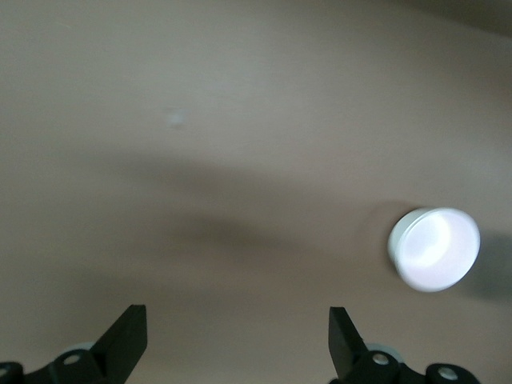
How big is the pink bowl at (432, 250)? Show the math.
True span: about 13.1 cm
Opposite edges: (388, 250), (478, 250)
Span in pixels = 478 - 388 = 90 px
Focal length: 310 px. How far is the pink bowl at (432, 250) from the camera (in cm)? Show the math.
Distance from the camera = focal length * true span / span in pixels = 310 * 13.1 / 90 = 45.1 cm
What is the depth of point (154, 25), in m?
0.377
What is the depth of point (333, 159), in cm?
44.0
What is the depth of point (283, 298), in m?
0.482
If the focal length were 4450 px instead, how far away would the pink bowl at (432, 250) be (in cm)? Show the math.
Distance from the camera = focal length * true span / span in pixels = 4450 * 13.1 / 90 = 647.7 cm
